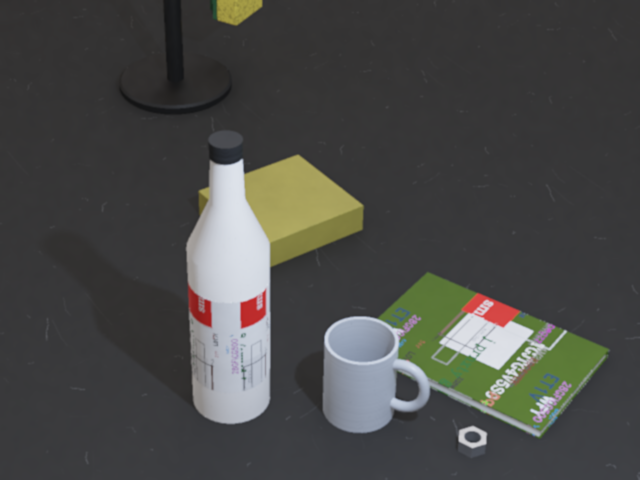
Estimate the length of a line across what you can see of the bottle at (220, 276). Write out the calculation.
Real span ≈ 7.4 cm
Opposite edges: (188, 276), (269, 276)
Apparent span = 269 − 188 = 81 px
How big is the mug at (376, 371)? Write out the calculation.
Real span ≈ 10.6 cm
Opposite edges: (376, 319), (376, 429)
Apparent span = 429 − 319 = 110 px
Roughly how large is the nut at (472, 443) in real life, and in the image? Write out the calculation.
Real span ≈ 3.1 cm
Opposite edges: (472, 426), (472, 457)
Apparent span = 457 − 426 = 31 px
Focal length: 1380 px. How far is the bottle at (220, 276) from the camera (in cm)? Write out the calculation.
Depth = focal length × real span / apparent span = 1380 × 7.4 / 81 = 126.1 cm
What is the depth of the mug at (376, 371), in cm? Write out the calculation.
Depth = focal length × real span / apparent span = 1380 × 10.6 / 110 = 133.0 cm
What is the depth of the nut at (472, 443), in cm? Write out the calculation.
Depth = focal length × real span / apparent span = 1380 × 3.1 / 31 = 138.0 cm
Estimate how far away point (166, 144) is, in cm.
175.4
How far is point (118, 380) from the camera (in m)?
1.391
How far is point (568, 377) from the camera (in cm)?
139.2
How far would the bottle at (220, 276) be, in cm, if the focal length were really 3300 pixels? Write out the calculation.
Depth = focal length × real span / apparent span = 3300 × 7.4 / 81 = 301.5 cm
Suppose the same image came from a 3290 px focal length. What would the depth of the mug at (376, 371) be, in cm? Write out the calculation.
Depth = focal length × real span / apparent span = 3290 × 10.6 / 110 = 317.0 cm
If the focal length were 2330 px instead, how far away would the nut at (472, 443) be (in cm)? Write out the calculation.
Depth = focal length × real span / apparent span = 2330 × 3.1 / 31 = 233.0 cm
